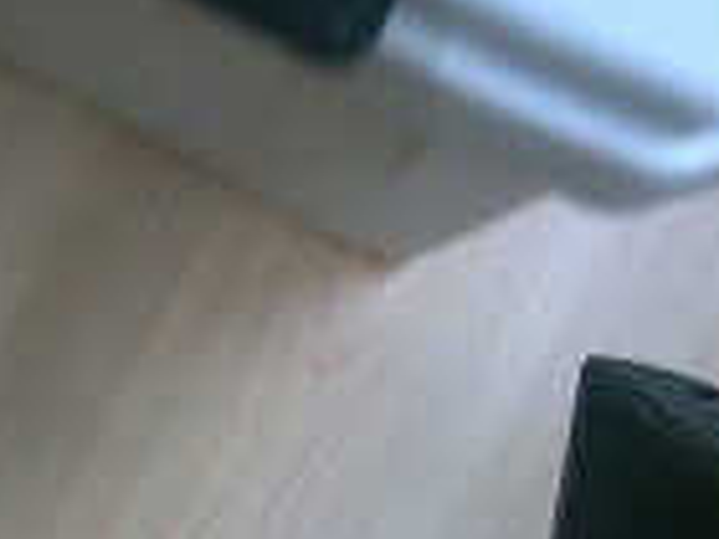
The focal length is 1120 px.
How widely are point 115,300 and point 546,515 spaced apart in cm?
11.8

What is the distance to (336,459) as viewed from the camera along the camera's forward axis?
27.4cm

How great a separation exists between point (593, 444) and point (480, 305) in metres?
0.19

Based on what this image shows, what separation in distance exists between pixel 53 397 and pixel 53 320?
1.9 centimetres

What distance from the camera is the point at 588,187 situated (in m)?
0.17

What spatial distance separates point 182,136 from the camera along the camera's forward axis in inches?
10.27

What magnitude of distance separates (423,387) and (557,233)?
0.171 ft

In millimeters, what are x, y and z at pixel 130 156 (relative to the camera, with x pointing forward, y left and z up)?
(277, 57, 28)

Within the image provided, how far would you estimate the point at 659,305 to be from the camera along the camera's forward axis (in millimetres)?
301

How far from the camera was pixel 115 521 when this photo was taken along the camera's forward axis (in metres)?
0.26

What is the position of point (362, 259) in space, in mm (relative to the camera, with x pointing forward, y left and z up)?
(285, 0, 2)

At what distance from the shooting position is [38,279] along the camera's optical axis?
0.27m

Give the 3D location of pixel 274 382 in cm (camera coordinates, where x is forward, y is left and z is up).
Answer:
(27.4, 2.1, -2.8)

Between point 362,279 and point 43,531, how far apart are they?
0.10 metres

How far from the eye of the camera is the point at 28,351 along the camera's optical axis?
0.26 m

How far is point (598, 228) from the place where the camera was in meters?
0.30

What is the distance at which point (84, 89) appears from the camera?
0.26m

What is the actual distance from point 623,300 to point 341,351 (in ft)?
0.24
